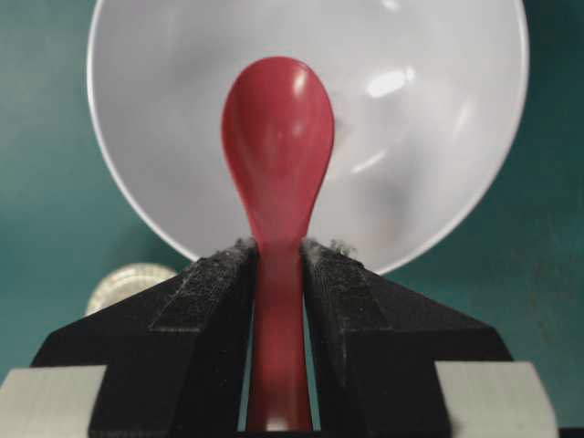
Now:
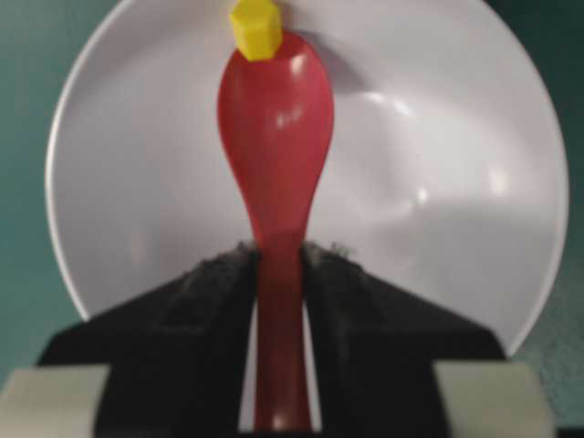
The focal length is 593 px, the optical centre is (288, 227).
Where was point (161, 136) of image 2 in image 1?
[199, 17]
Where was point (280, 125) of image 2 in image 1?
moved
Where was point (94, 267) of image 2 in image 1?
[125, 110]
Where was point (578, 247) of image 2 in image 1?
[562, 162]
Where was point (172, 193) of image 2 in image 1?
[200, 78]
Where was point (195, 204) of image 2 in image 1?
[219, 95]
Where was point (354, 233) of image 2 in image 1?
[359, 135]
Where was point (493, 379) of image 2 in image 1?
on the gripper
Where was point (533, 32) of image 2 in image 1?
out of view
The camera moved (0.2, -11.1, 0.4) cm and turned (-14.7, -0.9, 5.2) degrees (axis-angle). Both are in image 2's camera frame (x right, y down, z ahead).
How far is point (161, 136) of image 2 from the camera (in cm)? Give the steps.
Same point in image 1: (199, 17)
Lens distortion: small
With the camera's turn undone = (199, 17) rotated by (14.7, 0.9, -5.2) degrees = (168, -164)
Parallax in y = -164 - 136 = -300 px
Pixels from centre = -164 - 227 = -391 px
Depth = (focal length * move down - pixels from centre * move ahead) / parallax = (593 * (-11.1) - (-391) * 0.4) / (-300) = (-6582.3 - (-156.4)) / (-300) = -6425.9 / (-300) = 21.4 cm
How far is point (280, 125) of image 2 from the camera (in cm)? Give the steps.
Same point in image 1: it moved, so can't triangulate
Estimated depth: about 18.0 cm
